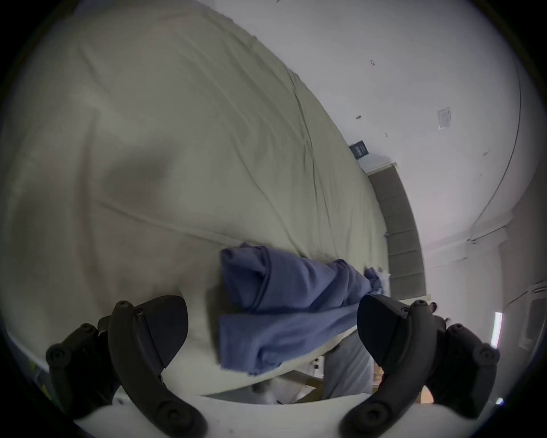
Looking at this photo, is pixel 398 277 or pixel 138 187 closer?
pixel 138 187

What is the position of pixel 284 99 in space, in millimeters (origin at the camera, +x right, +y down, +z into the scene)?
(23, -261, 291)

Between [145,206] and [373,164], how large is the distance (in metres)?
1.684

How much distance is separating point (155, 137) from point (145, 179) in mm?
36

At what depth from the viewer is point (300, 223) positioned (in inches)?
8.64

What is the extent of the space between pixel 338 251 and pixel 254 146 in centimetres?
25.6

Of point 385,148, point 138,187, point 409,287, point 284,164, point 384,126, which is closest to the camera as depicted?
point 138,187

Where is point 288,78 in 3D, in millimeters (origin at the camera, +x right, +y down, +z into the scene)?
(47, -442, 381)

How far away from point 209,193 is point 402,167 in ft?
5.985

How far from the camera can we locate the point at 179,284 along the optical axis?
0.089 meters

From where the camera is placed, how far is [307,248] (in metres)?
0.220

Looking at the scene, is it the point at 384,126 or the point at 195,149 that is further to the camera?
the point at 384,126

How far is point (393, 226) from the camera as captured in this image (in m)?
1.015

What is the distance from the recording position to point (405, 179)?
1365 millimetres

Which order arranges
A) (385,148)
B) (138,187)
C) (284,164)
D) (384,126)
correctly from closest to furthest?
1. (138,187)
2. (284,164)
3. (384,126)
4. (385,148)

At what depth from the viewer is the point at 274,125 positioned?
0.226 m

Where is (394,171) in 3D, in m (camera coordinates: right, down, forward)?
(1.078, -0.428, 1.149)

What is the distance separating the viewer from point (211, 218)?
0.121 m

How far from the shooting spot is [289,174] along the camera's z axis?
226 millimetres

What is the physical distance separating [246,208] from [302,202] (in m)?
0.109

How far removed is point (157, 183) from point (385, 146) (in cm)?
157.0

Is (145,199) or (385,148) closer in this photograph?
(145,199)

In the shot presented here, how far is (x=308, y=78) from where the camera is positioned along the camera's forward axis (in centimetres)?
72.9
